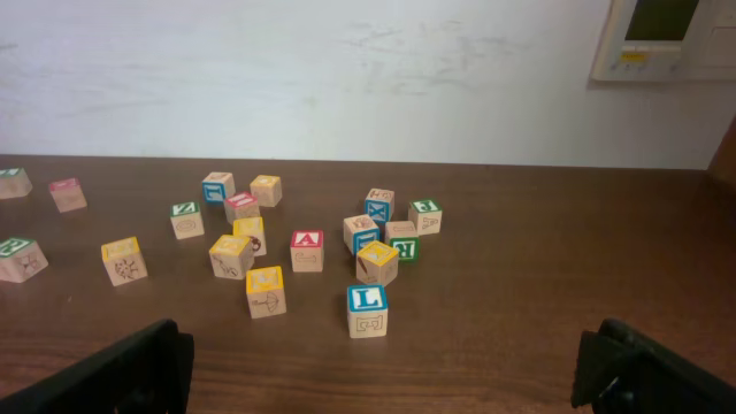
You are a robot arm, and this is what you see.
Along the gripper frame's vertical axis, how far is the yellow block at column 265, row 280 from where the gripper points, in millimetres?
down 121 millimetres
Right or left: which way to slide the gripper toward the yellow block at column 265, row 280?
left
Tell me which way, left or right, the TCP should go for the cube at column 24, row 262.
left
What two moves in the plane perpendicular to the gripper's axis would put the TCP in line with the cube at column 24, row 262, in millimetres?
left 334 millimetres / down 129 millimetres
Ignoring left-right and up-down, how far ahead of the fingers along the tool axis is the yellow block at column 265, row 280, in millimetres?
194 millimetres
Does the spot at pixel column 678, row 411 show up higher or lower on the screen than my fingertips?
lower
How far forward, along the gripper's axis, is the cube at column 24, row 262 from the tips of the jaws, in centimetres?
23.1 centimetres
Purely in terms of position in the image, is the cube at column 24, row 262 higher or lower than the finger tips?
higher
